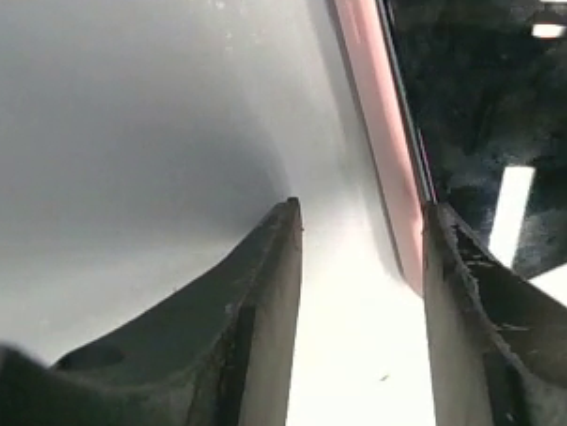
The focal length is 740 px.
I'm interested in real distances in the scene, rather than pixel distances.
What is the Euclidean distance between the point at x=521, y=366 and the point at x=241, y=126? -> about 0.083 meters
Distance of the point at x=547, y=70 from the lens? -> about 0.153 meters
hey which is further back, the point at x=552, y=42 or the point at x=560, y=338 -> the point at x=552, y=42
please estimate depth for the point at x=521, y=366 -> about 0.069 meters
What's the camera's distance to the point at x=460, y=181? -> about 0.159 meters
If you stretched a string from the point at x=552, y=42 straight to the point at x=453, y=12, how long would it be? -> about 0.028 meters
Looking at this photo, what's the depth of the point at x=453, y=12? -> about 0.136 meters
Please report the distance between the lens and the point at x=241, y=126. -> about 0.140 meters
